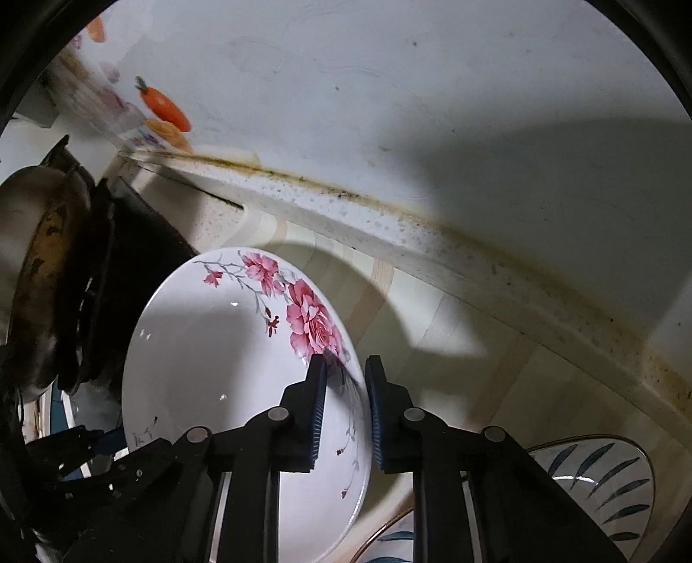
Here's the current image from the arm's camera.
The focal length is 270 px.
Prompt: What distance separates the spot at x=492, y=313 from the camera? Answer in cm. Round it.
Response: 11 cm

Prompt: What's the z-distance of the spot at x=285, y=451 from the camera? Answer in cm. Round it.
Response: 6 cm

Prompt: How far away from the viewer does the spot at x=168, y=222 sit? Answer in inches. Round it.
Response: 9 in

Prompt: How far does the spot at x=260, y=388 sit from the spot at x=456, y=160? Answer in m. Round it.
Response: 0.14 m

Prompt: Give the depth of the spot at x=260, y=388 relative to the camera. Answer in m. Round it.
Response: 0.14 m

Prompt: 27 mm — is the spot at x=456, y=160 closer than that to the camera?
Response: nope

